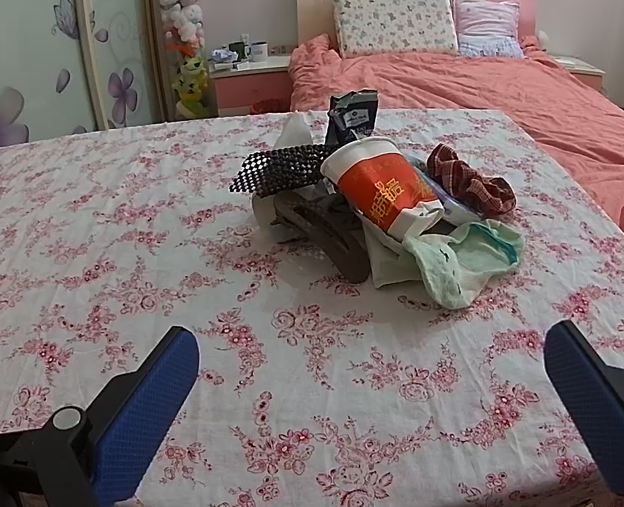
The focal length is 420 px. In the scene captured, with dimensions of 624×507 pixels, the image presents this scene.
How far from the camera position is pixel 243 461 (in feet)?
0.72

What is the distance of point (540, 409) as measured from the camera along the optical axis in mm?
225

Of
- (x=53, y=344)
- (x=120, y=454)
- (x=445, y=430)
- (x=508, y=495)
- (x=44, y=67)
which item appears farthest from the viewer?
(x=44, y=67)

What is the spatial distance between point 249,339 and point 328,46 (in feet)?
6.89

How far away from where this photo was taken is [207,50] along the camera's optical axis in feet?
7.47

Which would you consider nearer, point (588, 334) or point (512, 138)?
point (588, 334)

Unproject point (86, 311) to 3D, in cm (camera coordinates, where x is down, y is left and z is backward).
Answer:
(5.3, 19.4, -31.9)

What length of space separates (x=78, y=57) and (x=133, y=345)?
1660 mm

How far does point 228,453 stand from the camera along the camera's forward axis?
0.23 metres

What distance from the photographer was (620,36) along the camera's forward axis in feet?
7.20

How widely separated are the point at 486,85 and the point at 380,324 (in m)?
1.70

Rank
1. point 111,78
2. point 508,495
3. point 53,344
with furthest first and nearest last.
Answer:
1. point 111,78
2. point 53,344
3. point 508,495

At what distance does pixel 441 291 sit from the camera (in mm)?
288

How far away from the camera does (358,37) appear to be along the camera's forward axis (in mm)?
1976

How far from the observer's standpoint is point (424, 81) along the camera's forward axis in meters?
1.63

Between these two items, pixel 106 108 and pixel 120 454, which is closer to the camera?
pixel 120 454

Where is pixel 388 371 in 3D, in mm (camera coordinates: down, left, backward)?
(78, -48, -265)

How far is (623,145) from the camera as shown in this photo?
3.606 feet

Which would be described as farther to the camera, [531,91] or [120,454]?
[531,91]

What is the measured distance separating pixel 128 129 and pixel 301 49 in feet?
5.27

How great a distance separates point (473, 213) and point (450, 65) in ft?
5.99

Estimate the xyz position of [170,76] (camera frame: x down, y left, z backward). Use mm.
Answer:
(-1003, 861, -2199)

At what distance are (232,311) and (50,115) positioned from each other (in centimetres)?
143.4
